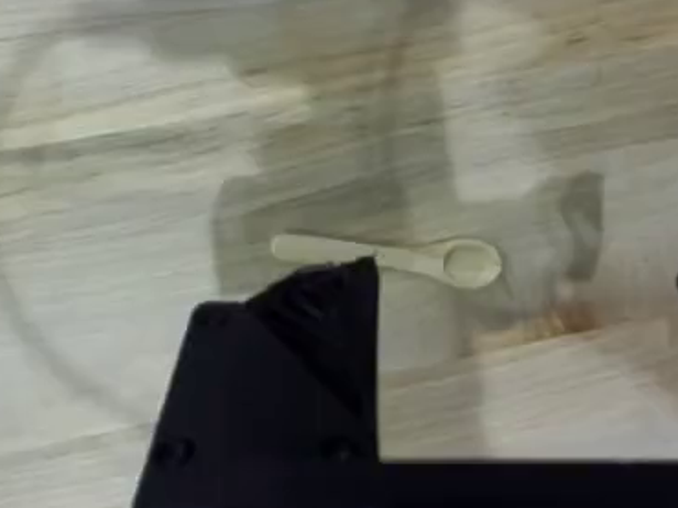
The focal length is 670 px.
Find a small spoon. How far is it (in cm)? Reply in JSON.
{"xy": [460, 263], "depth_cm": 33.0}
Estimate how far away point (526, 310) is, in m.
0.342
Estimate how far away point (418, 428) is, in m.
0.343
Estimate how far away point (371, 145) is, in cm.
31.7
